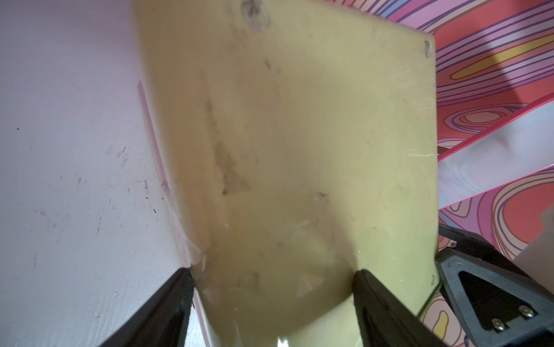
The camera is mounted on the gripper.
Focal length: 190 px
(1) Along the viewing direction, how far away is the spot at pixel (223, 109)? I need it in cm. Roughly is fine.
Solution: 7
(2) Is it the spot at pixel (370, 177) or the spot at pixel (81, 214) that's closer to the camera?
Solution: spot at pixel (370, 177)
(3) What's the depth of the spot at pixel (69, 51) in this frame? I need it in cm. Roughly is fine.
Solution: 20
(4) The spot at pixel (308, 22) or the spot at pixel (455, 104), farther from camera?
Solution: spot at pixel (455, 104)
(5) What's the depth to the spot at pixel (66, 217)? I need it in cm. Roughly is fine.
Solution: 20
